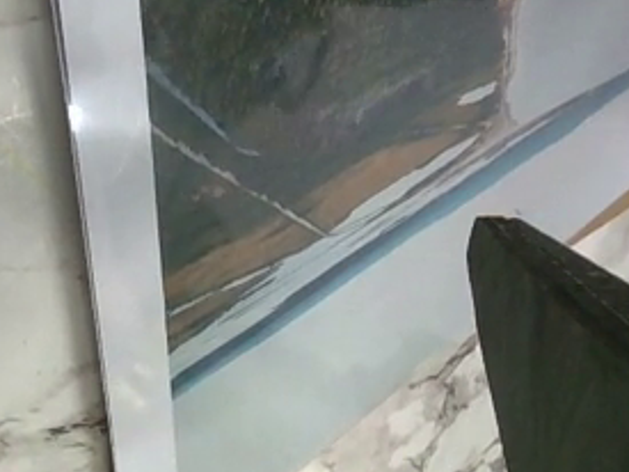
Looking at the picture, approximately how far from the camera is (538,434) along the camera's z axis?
12.0 cm

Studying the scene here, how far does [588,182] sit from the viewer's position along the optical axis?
14.07 inches

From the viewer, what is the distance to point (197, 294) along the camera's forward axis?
8.09 inches

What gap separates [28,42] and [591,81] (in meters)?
0.230

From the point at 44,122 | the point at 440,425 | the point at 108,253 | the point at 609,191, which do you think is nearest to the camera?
the point at 44,122

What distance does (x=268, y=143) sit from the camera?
20.2 cm

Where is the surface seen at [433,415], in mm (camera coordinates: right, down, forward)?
(43, 64, 338)

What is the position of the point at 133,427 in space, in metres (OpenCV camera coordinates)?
(-0.041, 0.043, 0.208)

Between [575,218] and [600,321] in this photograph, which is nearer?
[600,321]

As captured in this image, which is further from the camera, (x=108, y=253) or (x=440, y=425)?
(x=440, y=425)

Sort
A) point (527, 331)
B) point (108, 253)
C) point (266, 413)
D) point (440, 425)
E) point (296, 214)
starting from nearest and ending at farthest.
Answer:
1. point (527, 331)
2. point (108, 253)
3. point (296, 214)
4. point (266, 413)
5. point (440, 425)

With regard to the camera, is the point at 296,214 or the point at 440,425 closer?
the point at 296,214

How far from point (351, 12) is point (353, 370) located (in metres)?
0.116

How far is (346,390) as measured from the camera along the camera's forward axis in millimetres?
277

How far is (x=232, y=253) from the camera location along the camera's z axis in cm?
20.8

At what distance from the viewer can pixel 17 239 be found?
6.32 inches

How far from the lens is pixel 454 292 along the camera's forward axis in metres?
0.305

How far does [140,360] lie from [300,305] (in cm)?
5.3

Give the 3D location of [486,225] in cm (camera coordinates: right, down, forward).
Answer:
(2.7, -0.2, 14.4)

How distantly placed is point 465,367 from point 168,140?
0.198 meters

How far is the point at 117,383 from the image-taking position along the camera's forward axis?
0.198 meters

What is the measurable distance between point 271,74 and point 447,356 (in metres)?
0.165

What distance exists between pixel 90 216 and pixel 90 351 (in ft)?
0.107
